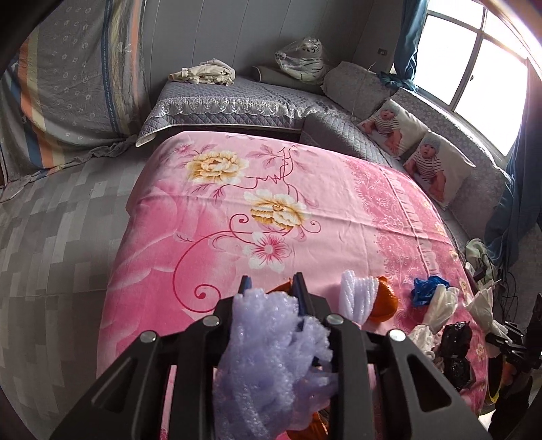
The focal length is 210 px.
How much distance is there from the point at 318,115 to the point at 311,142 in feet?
0.660

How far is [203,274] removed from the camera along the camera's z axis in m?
0.234

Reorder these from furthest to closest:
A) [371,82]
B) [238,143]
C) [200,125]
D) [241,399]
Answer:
[371,82]
[200,125]
[238,143]
[241,399]

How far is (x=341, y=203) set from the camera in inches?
14.80

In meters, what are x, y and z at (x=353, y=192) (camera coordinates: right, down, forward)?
(0.173, -0.079, 0.410)

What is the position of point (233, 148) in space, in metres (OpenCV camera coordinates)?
(-0.078, -0.172, 0.407)

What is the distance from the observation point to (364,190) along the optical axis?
425mm

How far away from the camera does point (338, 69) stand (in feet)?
5.201

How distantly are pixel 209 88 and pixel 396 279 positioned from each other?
143.2cm

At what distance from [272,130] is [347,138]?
0.481 meters

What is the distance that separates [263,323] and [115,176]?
144.1 centimetres

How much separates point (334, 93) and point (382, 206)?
71.91 inches

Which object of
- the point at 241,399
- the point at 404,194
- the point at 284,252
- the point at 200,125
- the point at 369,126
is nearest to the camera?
the point at 241,399

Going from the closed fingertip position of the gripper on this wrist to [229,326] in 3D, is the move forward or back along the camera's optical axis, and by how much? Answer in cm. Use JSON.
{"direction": "back", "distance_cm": 5.0}

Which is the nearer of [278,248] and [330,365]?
[330,365]

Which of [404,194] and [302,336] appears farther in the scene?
[404,194]

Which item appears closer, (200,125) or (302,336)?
(302,336)

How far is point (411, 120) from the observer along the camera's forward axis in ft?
3.303

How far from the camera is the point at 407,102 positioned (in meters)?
1.111

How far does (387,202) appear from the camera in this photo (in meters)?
0.423

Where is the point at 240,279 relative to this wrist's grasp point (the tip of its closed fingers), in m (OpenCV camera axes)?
(-0.037, 0.023, 0.112)

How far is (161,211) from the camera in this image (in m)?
0.275

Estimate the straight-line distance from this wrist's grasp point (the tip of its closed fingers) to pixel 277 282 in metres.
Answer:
0.125

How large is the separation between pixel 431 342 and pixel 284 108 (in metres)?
1.338

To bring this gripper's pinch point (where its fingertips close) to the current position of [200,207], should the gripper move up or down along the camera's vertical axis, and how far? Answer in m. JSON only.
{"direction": "up", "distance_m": 0.068}

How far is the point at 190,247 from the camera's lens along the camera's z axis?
25.0 cm

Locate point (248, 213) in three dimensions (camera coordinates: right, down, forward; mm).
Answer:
(-34, -25, 309)
